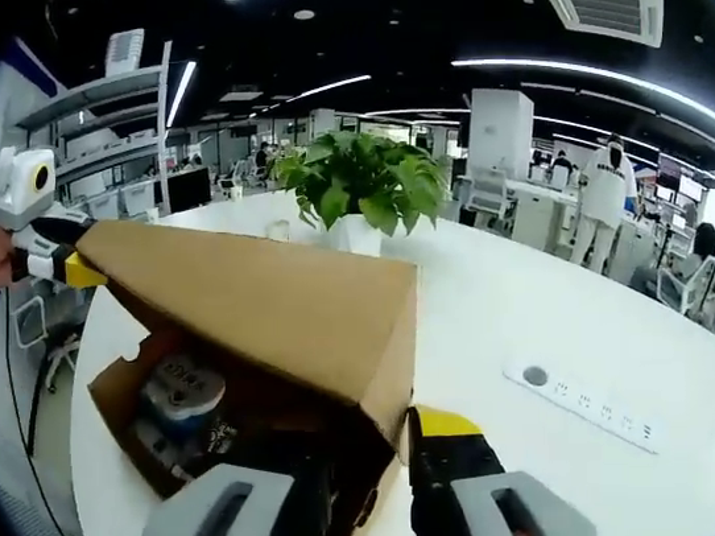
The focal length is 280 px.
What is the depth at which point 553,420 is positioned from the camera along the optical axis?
238mm

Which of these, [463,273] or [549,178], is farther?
[549,178]

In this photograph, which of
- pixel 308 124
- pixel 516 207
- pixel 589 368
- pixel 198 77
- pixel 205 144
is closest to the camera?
pixel 589 368

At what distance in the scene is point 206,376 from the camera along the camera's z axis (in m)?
0.24

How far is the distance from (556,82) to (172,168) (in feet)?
25.97

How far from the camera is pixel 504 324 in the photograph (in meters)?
0.43

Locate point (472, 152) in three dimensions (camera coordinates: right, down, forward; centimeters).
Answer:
(228.5, -234.3, 491.2)

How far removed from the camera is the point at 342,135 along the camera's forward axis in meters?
0.46

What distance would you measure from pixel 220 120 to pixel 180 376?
22.620 feet

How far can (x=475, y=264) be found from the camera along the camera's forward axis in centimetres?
65.9

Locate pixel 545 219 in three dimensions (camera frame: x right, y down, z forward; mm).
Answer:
(1947, -522, 2397)

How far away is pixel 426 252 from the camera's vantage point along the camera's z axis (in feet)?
2.35

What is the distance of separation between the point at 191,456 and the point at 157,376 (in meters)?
0.10

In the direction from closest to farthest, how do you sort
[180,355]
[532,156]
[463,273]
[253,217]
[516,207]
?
1. [180,355]
2. [463,273]
3. [253,217]
4. [516,207]
5. [532,156]

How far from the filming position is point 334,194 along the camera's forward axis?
18.44 inches

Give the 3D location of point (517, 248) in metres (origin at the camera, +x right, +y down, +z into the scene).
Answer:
(0.507, -0.064, 0.780)

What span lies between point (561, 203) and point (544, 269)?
2639 mm

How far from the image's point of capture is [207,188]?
90.11 inches

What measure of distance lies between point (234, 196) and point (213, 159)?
5230mm

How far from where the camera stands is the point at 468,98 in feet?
15.48

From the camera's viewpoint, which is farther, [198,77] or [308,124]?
[308,124]

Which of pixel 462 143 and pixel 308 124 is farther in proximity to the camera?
pixel 308 124

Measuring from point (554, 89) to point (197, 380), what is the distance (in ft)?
19.28
